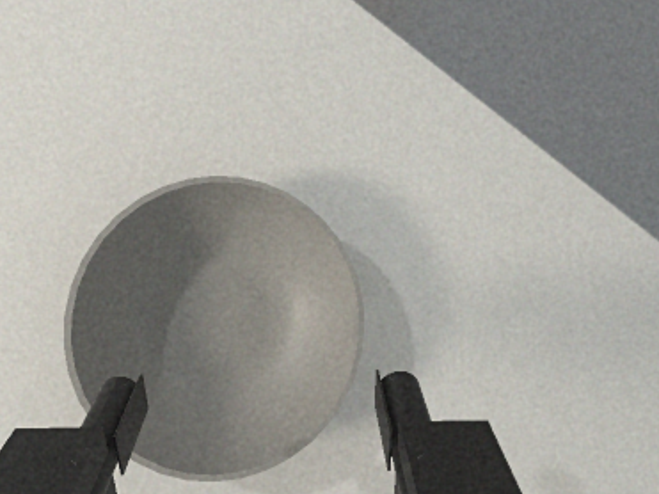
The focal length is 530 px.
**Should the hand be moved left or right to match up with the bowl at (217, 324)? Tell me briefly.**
The bowl? left.

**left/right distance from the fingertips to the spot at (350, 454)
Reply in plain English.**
0.043 m to the right to line up with the spot at (350, 454).

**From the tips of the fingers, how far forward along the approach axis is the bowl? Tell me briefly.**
Looks like 0.107 m.

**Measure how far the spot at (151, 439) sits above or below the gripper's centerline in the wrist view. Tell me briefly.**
It's 0.071 m down.

